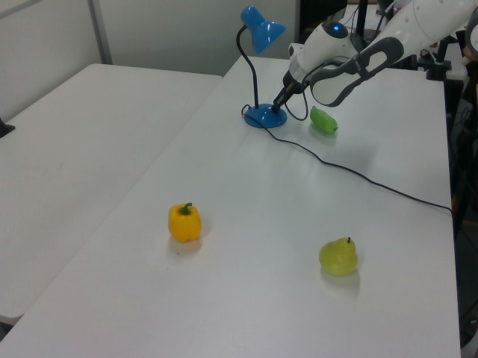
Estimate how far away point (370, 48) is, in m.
1.043
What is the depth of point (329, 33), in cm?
114.7
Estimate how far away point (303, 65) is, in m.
1.238
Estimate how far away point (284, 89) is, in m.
1.338
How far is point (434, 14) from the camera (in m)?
0.952
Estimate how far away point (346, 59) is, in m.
1.176
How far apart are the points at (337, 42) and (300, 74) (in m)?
0.147
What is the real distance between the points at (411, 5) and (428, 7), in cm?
4.6
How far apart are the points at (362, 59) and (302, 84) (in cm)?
26.4
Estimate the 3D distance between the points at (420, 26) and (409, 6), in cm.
5.6
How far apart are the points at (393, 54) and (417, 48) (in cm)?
5.6
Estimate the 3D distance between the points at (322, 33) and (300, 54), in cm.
10.2
